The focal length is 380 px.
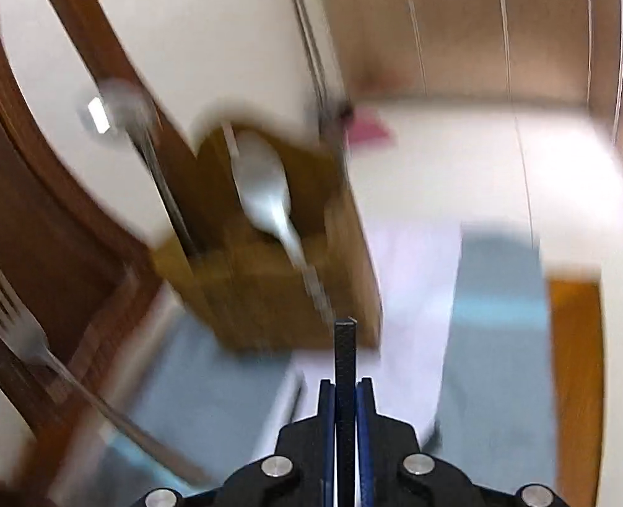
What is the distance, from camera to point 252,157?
0.257m

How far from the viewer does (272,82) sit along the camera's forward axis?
1142 mm

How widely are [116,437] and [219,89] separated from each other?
87.3 centimetres

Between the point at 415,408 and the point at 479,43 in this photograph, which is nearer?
the point at 415,408

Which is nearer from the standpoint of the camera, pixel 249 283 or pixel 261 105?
pixel 249 283

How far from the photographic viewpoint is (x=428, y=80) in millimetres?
1532

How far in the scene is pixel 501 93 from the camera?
1430mm

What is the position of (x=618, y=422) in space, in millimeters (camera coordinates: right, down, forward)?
(577, 306, 494)

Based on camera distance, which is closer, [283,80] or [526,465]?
[526,465]

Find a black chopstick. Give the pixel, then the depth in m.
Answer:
(345, 364), 0.108 m

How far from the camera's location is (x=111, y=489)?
269mm

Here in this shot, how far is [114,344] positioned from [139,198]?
1.669 feet

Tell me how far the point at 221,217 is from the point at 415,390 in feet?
0.663

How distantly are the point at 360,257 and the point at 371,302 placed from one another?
0.050 m

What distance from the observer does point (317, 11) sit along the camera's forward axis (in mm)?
1351

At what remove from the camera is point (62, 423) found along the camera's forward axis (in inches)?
9.68

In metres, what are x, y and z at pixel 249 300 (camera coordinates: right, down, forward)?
(-0.046, 0.035, 0.282)

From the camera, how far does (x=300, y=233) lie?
0.299m
